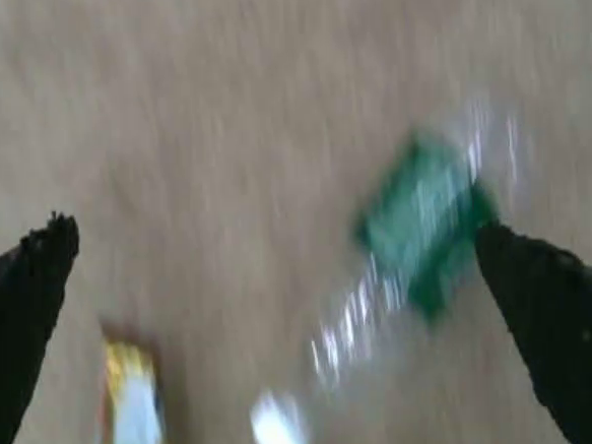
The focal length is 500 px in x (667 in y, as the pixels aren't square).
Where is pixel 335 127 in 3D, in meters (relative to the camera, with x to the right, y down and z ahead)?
(0.025, -0.048, 0.341)

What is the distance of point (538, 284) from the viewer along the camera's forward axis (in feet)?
0.36

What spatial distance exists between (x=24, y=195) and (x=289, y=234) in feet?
0.73

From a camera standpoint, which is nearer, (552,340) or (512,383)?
(552,340)

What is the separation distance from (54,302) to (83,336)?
25.8 cm

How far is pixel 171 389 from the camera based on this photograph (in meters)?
0.32

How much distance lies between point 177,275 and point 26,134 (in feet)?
0.57

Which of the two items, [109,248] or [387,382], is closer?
[387,382]

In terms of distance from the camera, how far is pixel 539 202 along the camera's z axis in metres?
0.31

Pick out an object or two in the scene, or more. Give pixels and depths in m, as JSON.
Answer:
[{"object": "bottle", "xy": [402, 266], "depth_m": 0.254}]

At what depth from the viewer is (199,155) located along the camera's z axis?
0.36 metres

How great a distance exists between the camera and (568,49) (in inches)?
12.73

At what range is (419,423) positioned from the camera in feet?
0.95

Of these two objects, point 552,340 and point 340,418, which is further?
point 340,418

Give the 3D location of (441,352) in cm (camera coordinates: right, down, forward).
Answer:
(8.3, 5.7, 29.7)

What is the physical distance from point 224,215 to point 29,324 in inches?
9.75

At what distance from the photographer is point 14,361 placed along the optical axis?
0.289 feet

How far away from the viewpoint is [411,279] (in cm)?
25.3
